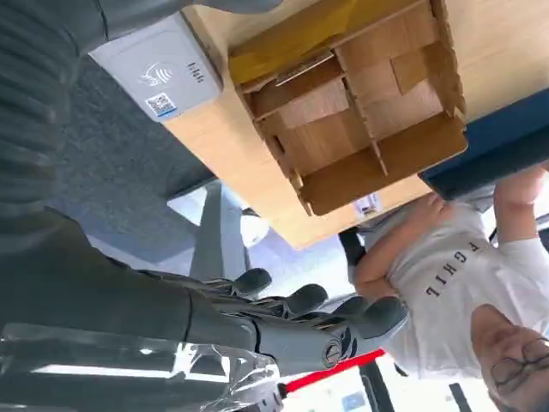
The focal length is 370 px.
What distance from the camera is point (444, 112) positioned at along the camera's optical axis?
0.433 m

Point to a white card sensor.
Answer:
[158,69]

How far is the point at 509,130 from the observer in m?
0.606

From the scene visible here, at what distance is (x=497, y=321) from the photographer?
78.4 cm

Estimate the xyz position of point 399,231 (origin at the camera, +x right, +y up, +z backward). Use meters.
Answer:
(0.342, -0.069, -0.987)

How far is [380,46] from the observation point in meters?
0.367

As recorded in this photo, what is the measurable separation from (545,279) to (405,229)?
346 mm

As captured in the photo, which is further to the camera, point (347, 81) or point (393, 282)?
point (393, 282)

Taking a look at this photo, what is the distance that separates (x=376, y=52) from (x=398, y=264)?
72.5 centimetres

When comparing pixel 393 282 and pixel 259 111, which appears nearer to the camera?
pixel 259 111

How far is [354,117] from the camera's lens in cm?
42.6

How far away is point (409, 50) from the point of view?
1.229 feet

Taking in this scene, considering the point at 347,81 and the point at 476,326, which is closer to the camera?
the point at 347,81

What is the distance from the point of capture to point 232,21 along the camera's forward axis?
378mm

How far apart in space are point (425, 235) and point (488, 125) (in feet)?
1.391

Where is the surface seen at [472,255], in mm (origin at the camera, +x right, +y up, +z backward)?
(499, -125, -889)

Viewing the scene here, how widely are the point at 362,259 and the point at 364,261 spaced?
0.024 metres

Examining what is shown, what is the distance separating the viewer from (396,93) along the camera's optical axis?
40.9 centimetres
